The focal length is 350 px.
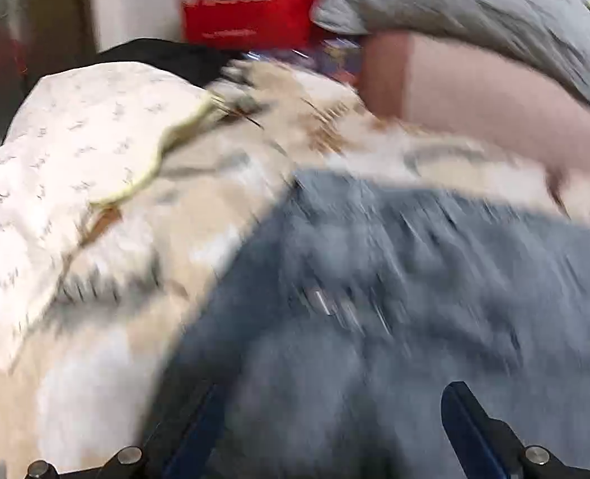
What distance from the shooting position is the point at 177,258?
227 millimetres

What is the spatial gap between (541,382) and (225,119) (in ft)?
1.638

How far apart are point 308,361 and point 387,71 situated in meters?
0.531

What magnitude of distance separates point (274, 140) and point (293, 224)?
0.148 m

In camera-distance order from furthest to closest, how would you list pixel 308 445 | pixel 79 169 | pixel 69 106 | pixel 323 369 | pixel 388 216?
pixel 69 106
pixel 79 169
pixel 388 216
pixel 323 369
pixel 308 445

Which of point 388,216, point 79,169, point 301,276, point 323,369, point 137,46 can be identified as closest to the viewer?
point 323,369

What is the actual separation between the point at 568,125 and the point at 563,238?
0.331 m

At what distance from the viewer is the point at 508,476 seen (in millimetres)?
52

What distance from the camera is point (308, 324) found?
0.195 metres

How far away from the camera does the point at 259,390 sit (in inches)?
6.44

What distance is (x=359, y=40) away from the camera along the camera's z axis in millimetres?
540

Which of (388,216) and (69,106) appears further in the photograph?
(69,106)

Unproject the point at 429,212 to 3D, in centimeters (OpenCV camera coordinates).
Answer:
(10.5, -2.4, 25.8)

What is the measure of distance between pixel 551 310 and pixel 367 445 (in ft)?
0.560

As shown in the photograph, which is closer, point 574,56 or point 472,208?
point 472,208

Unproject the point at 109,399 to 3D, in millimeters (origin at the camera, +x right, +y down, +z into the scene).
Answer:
(-114, 89, 167)

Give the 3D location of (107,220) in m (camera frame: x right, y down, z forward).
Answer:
(-0.189, -0.026, 0.311)

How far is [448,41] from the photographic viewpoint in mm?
483

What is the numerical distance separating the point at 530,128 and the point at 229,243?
54.7cm

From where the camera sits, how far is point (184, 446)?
0.231 ft

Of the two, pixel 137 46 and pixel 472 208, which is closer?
pixel 472 208

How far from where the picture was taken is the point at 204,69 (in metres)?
0.543

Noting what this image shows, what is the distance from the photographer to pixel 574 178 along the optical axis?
44.1 cm
